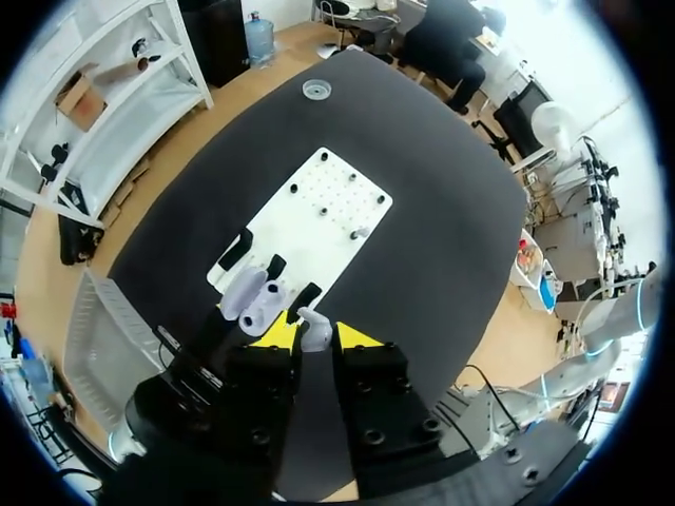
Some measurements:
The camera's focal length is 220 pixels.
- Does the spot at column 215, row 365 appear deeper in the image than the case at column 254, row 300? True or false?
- true
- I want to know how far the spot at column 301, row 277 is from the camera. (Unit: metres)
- 0.329 metres
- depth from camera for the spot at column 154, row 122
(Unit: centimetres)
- 95.6 centimetres
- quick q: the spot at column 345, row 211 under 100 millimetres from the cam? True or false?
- false
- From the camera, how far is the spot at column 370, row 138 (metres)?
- 0.391 metres
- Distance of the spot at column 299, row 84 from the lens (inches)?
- 15.8 inches
